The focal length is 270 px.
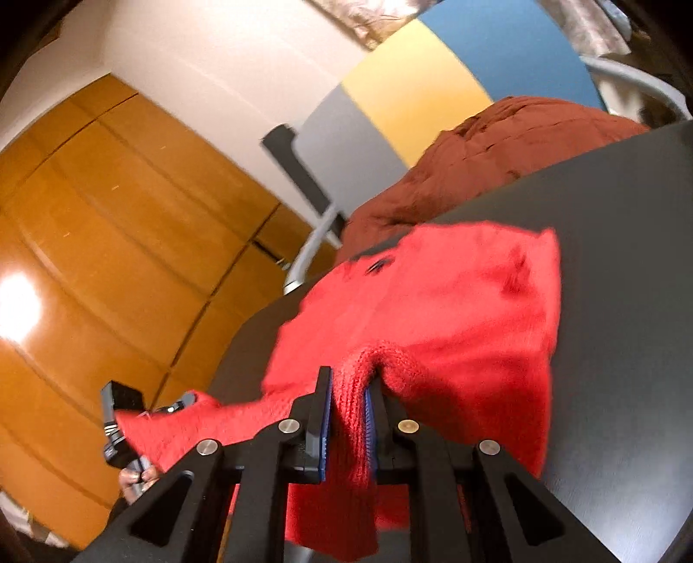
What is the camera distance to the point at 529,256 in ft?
0.586

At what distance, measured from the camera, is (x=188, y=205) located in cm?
113.4

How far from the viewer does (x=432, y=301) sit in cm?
24.3

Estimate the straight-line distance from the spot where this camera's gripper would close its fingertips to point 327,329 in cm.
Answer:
23.8

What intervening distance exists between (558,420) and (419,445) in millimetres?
139

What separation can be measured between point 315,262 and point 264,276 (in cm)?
35.7

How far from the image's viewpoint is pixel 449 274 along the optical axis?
0.252 metres

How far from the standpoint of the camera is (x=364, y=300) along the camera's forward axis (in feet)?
1.140

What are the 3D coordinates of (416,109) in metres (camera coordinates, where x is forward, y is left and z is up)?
(0.652, -0.220, 0.606)

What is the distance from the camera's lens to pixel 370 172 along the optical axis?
900 millimetres

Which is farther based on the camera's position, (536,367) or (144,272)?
(144,272)

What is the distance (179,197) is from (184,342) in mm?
744

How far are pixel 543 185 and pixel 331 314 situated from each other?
0.347 metres

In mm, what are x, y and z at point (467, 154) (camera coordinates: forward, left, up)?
(438, -246, 301)

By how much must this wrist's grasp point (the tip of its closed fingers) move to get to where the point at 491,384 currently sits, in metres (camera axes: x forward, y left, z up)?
(0.010, -0.087, -0.013)

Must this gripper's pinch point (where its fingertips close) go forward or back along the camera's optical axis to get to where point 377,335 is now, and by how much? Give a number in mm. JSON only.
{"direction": "forward", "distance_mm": 142}

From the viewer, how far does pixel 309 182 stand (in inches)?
45.62

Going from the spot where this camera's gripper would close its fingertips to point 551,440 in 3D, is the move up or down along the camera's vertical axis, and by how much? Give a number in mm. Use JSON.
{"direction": "down", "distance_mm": 52}

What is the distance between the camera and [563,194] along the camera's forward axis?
0.208 m

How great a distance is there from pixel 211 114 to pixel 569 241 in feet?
5.524

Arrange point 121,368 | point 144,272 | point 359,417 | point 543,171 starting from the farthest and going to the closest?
point 144,272 > point 121,368 > point 543,171 > point 359,417

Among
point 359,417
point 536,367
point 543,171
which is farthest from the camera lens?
point 543,171

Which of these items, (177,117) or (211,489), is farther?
(177,117)

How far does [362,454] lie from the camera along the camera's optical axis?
80 mm

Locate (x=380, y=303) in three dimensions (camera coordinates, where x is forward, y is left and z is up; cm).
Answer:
(31.5, -4.1, 0.0)

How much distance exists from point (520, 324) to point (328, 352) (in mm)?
231

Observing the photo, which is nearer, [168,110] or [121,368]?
[121,368]
